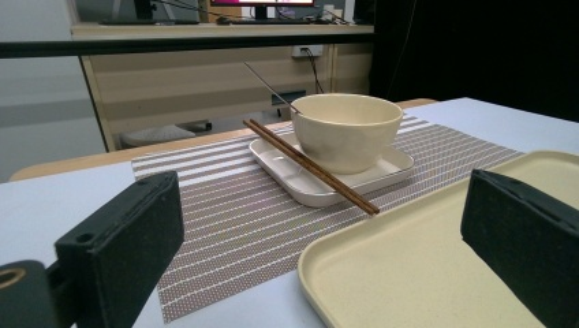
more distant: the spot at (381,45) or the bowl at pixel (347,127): spot at (381,45)
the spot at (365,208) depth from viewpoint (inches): 9
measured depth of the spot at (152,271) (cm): 7
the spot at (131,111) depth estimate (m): 1.27
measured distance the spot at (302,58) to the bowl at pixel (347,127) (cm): 139
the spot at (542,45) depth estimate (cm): 103
